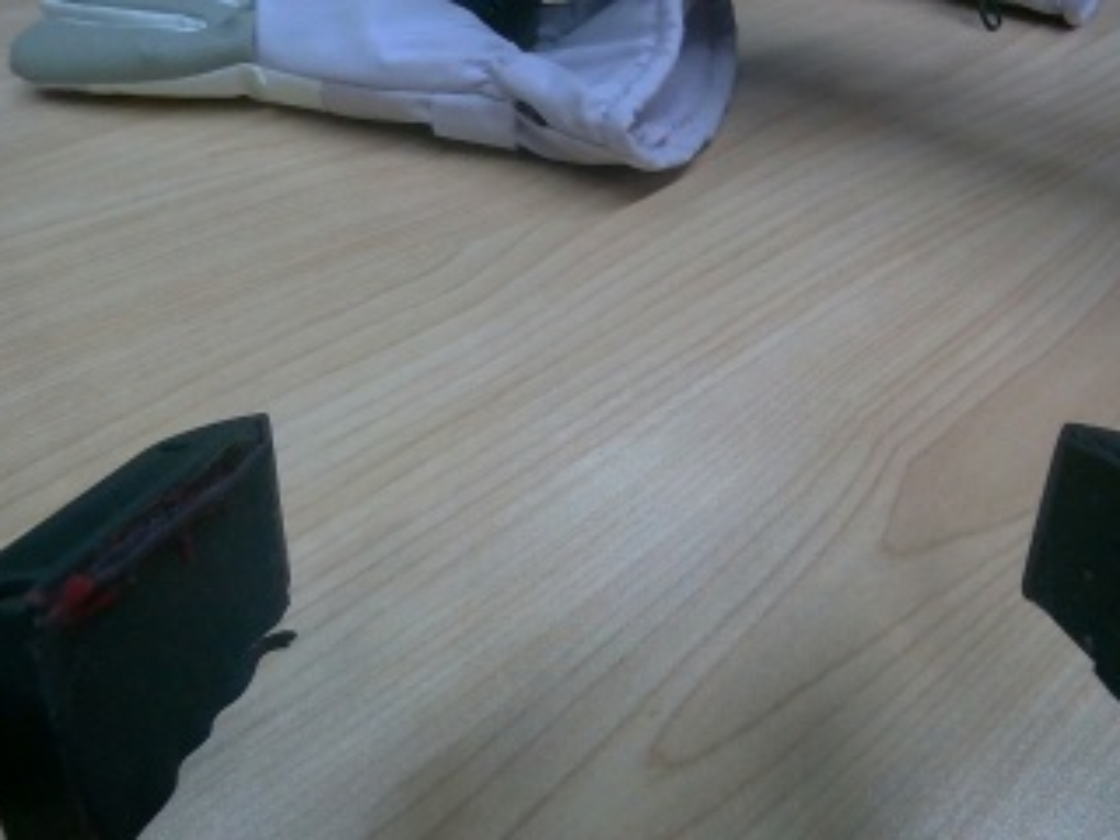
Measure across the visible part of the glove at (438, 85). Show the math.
True size ~ 23.6 cm
Edge pixels: (40, 85), (729, 85)
Apparent size = 729 - 40 = 689 px
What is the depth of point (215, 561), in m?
0.072
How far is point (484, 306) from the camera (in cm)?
19.0
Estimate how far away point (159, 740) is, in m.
0.065
